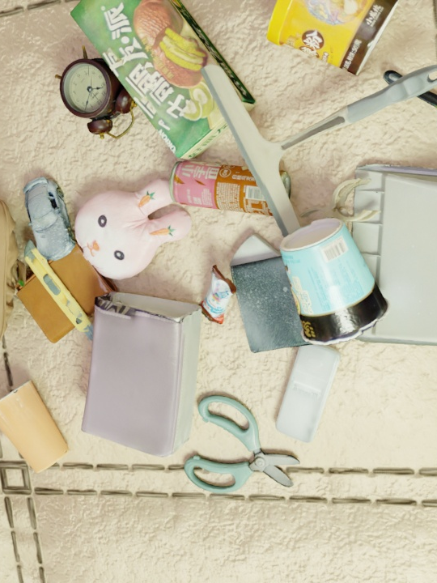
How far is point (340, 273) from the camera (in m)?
0.810
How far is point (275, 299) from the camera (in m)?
0.940
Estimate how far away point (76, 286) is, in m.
1.048
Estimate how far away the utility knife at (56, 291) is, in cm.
104.4
